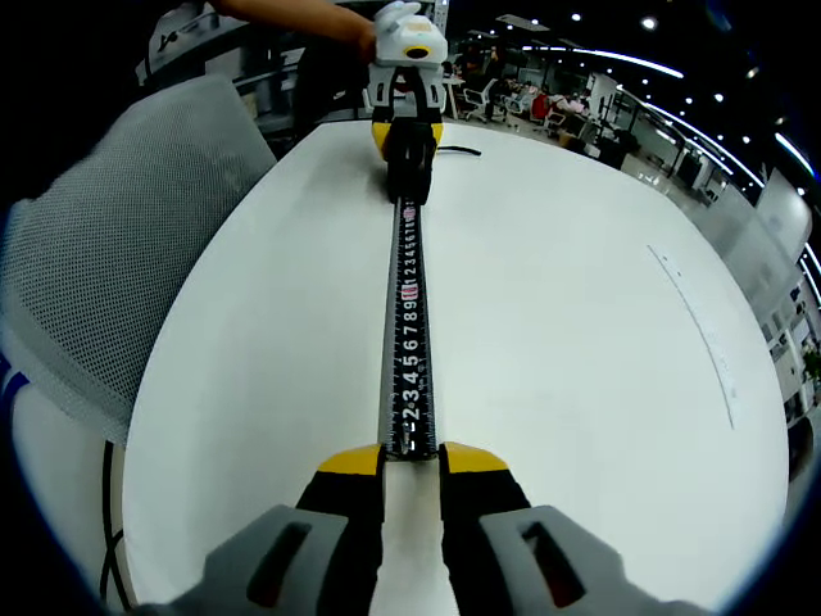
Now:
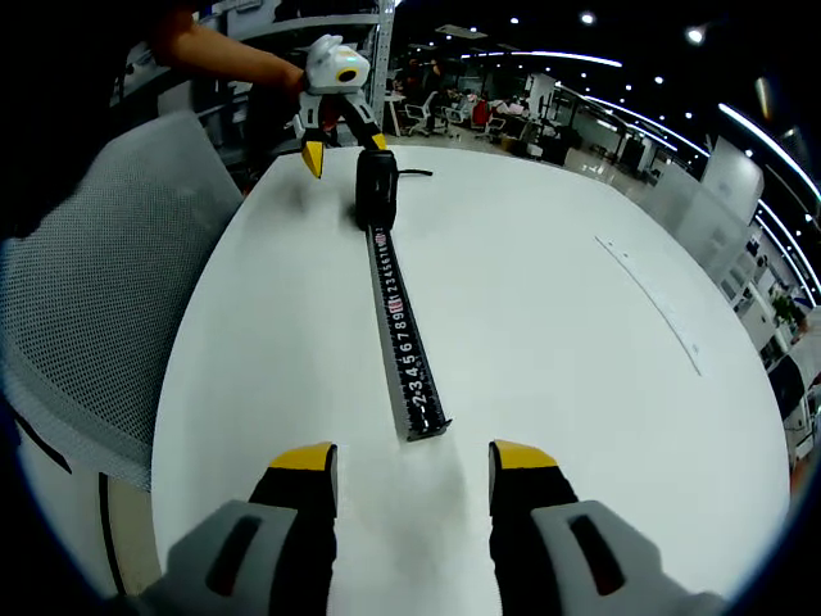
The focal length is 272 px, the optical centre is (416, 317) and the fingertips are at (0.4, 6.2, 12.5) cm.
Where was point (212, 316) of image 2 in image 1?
[216, 280]
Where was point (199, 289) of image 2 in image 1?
[211, 251]
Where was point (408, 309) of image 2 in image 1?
[423, 298]
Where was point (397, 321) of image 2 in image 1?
[407, 311]
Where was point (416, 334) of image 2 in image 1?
[425, 329]
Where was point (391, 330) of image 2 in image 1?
[398, 321]
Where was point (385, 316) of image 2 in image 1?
[395, 302]
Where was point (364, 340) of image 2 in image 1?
[368, 322]
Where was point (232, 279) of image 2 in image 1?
[245, 244]
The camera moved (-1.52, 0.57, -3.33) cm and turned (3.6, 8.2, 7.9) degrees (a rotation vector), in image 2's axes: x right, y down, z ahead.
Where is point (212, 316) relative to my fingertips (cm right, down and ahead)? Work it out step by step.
In image 1: (216, 280)
Lens distortion: large, but it mostly cancels out here
With the camera's turn undone = (216, 280) rotated by (-3.6, -8.2, -7.9) degrees = (147, 328)
Parallax in x = 147 - 212 = -65 px
Pixels from centre = 147 - 416 = -269 px
Depth = (focal length * move right - pixels from centre * move ahead) / parallax = (272 * (-1.52) - (-269) * (-3.33)) / (-65) = (-413.44 - 895.77) / (-65) = -1309.21 / (-65) = 20.1 cm
Right of the camera: about -19.0 cm
Down from the camera: about -0.1 cm
From the fingertips = (right, down, depth) - fingertips = (-19.0, -0.1, 20.1) - (0.4, 6.2, 12.5) = (-19.4, -6.3, 7.6) cm
Between the fingers? no
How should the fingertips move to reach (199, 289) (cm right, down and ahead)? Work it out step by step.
In image 1: (211, 251)
Lens distortion: large, but it mostly cancels out here
With the camera's turn undone = (211, 251) rotated by (-3.6, -8.2, -7.9) degrees = (138, 296)
Parallax in x = 138 - 199 = -61 px
Pixels from centre = 138 - 416 = -278 px
Depth = (focal length * move right - pixels from centre * move ahead) / parallax = (272 * (-1.52) - (-278) * (-3.33)) / (-61) = (-413.44 - 925.74) / (-61) = -1339.18 / (-61) = 22.0 cm
Right of the camera: about -23.1 cm
Down from the camera: about -3.0 cm
From the fingertips = (right, down, depth) - fingertips = (-23.1, -3.0, 22.0) - (0.4, 6.2, 12.5) = (-23.5, -9.2, 9.5) cm
Between the fingers? no
